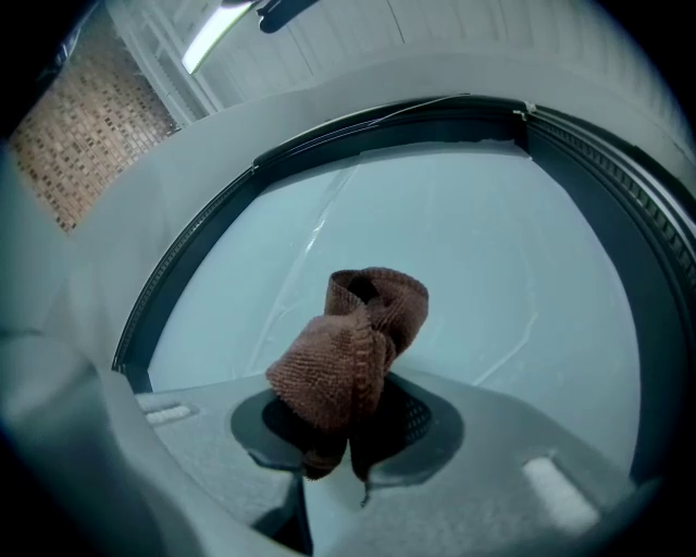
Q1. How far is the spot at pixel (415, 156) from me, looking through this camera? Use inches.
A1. 11.6 inches

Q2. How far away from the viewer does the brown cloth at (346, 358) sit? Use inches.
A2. 2.2 inches

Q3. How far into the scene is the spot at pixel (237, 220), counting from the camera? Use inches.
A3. 17.7 inches

